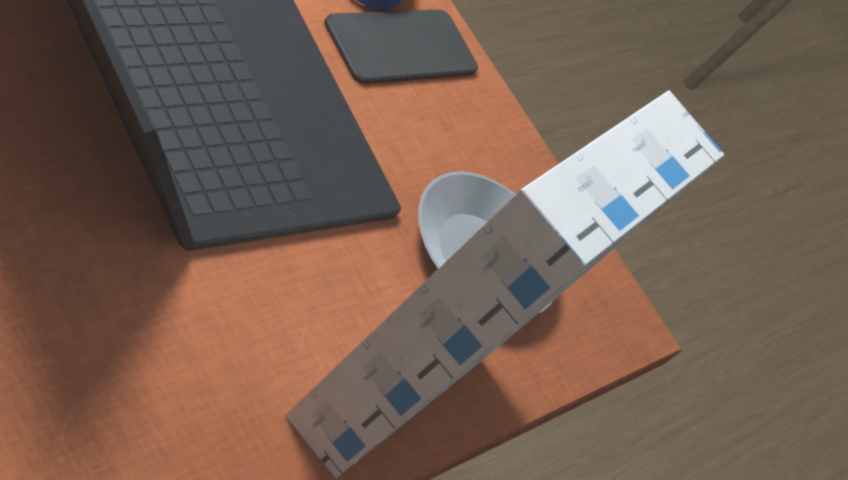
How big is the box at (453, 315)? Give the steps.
True span: about 34.2 cm
Endpoints: (306, 440), (690, 115)
Span in the image = sqrt((690 - 306)^2 + (440 - 115)^2) = 503 px
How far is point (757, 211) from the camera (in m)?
3.028
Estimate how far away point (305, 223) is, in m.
1.129
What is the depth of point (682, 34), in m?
3.244
